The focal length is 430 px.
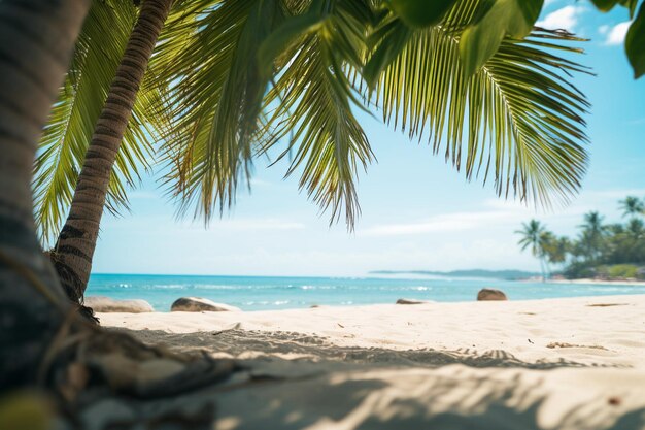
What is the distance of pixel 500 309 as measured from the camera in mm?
7012

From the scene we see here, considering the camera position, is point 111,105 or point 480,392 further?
point 111,105

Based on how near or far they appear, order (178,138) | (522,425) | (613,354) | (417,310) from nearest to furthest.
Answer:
(522,425)
(613,354)
(178,138)
(417,310)

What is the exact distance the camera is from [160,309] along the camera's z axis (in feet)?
62.4

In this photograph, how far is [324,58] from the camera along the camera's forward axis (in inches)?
67.1

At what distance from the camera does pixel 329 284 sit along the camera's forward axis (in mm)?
59156

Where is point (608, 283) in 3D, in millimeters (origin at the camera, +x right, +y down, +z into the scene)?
(31723, 7545, 47188)

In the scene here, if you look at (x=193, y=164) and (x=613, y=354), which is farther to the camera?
(x=193, y=164)

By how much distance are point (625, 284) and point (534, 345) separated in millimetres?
48320

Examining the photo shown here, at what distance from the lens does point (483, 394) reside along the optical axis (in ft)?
3.69

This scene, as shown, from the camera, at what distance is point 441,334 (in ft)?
12.7

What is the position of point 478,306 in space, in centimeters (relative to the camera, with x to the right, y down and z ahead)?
(293, 172, 797)

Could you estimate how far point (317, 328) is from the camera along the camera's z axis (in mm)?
4184

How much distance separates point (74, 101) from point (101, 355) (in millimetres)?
3620

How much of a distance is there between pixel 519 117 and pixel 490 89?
29 cm

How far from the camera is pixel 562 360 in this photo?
92.4 inches

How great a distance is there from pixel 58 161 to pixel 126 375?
3938mm

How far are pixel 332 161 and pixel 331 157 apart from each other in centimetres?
5

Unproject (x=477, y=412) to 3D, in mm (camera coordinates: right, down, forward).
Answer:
(368, 469, 1009)

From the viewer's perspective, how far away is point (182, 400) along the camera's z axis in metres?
0.99

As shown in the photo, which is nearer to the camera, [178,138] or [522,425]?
[522,425]

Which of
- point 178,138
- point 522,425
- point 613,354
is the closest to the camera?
point 522,425
